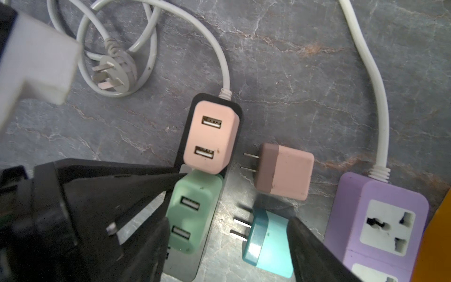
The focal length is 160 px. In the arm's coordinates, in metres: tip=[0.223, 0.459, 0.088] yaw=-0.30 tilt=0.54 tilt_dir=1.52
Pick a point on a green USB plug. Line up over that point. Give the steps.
Green USB plug: pixel (196, 192)
Where the gripper would land: (235, 189)
Error right in the image ≈ -0.018 m
Error up in the image ≈ 0.018 m
Image right, in the arm's axes = (cos(yaw), sin(yaw)) = (cos(-0.30), sin(-0.30)) = (0.955, -0.296)
Image up, in the arm's axes = (-sin(yaw), cos(yaw)) = (0.296, 0.955)
Move = error right × image right + error up × image up = -0.018 × (0.955, -0.296) + 0.018 × (0.296, 0.955) = (-0.012, 0.023) m
Target = tip + move = (0.223, 0.459) + (-0.012, 0.023) = (0.211, 0.482) m
Length of the move = √((-0.012)² + 0.023²) = 0.026 m
Lined up already (within 0.02 m)? 0.026 ≥ 0.02, so no
